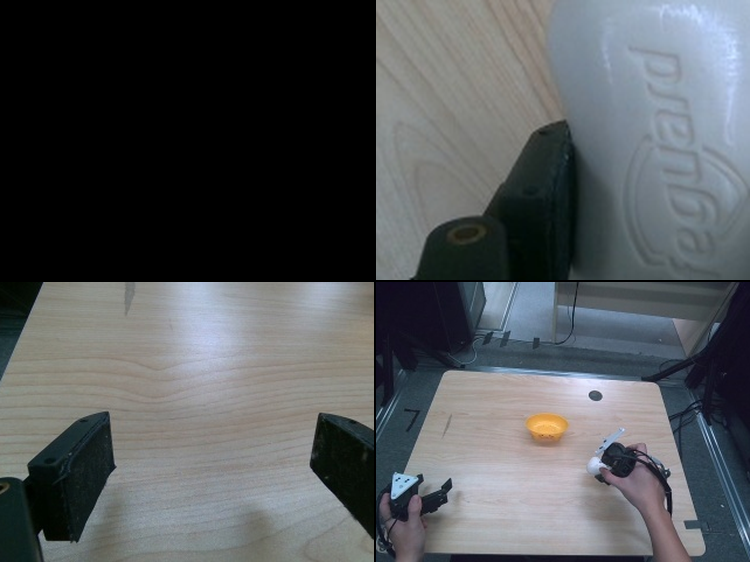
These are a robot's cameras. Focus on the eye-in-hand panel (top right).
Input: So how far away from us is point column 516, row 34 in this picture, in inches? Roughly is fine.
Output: 6 in
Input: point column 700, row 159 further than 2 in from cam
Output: yes
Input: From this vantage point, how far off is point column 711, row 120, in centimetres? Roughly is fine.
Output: 7 cm
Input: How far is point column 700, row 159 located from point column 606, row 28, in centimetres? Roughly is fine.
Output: 3 cm
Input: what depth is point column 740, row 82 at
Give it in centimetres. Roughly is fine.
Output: 7 cm
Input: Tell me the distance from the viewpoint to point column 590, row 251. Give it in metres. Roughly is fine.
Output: 0.08 m
